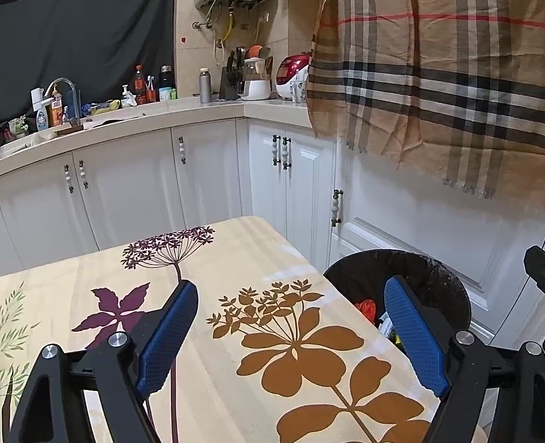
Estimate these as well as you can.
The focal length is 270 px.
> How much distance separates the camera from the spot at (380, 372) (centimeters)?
22.2 cm
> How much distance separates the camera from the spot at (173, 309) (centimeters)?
9.4 cm
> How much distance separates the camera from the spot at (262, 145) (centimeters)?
113.0 cm
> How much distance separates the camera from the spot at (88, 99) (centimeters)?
123.1 cm
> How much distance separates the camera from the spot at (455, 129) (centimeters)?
38.0 cm
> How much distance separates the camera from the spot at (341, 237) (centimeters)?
84.2 cm
